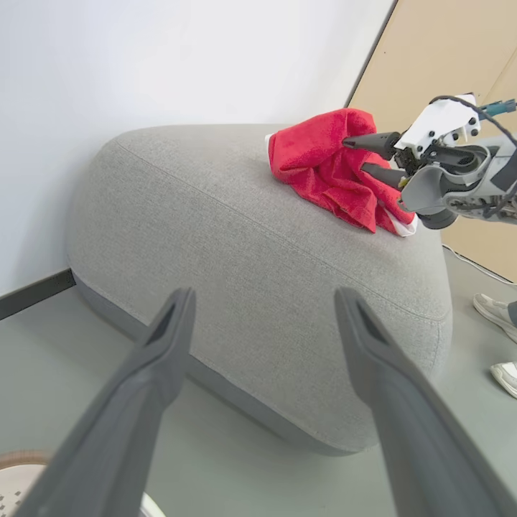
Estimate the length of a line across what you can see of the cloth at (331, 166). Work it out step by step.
Actual size: about 14.9 cm
Edge pixels: (311, 118), (357, 226)
Size in pixels = sqrt((357 - 311)^2 + (226 - 118)^2) = 117 px
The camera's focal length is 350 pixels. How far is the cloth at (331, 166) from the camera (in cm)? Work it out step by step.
Distance = focal length * actual size / size in pixels = 350 * 14.9 / 117 = 44.6 cm
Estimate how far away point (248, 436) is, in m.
0.544
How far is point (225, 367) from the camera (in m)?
0.475
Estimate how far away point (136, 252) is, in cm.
46.6
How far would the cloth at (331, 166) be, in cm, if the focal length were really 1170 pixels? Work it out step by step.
Distance = focal length * actual size / size in pixels = 1170 * 14.9 / 117 = 149.0 cm
